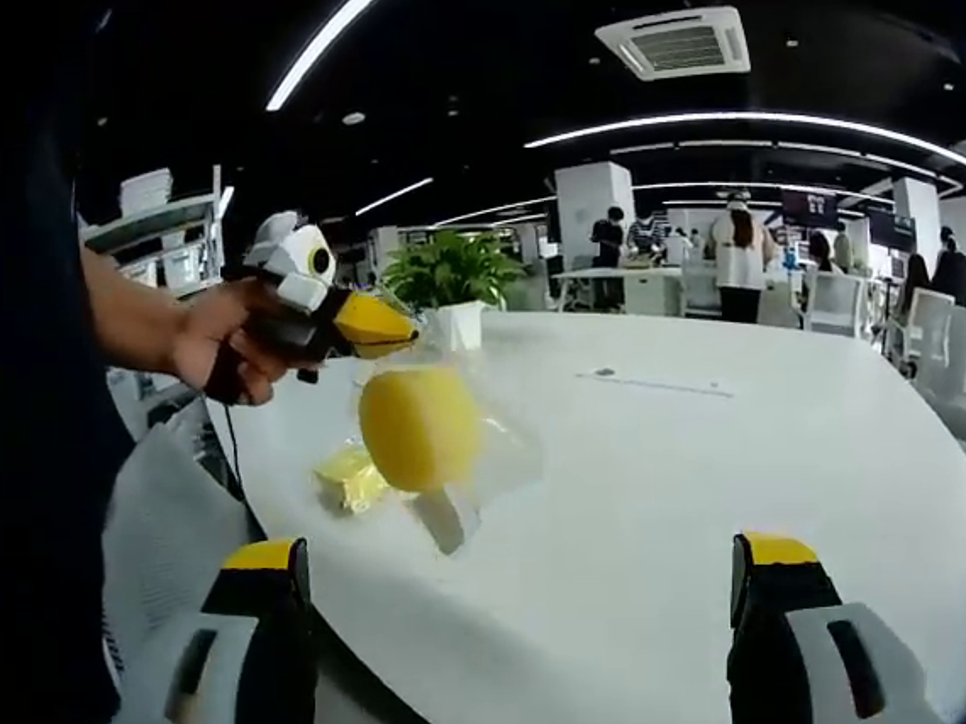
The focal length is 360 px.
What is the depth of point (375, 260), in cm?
559.6
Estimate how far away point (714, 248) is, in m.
2.340
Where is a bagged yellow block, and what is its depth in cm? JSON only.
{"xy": [421, 429], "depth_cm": 17.4}
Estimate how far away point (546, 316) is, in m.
1.279
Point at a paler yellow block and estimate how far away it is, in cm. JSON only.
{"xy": [353, 477], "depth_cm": 34.2}
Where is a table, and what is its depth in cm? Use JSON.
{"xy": [688, 494], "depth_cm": 32.0}
